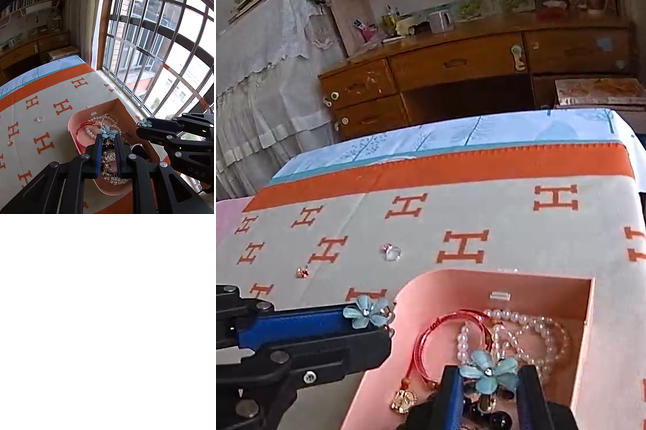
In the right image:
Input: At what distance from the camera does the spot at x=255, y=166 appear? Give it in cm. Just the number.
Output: 167.0
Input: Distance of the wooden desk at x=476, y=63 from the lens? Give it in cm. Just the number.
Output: 112.0
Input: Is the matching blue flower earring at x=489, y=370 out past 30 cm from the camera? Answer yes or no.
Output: No
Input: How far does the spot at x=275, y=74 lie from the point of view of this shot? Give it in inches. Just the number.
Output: 54.5
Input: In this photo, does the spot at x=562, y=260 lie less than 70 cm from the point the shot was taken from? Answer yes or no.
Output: Yes
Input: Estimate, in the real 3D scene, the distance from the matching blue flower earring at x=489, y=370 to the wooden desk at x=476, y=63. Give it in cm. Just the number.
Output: 116.9
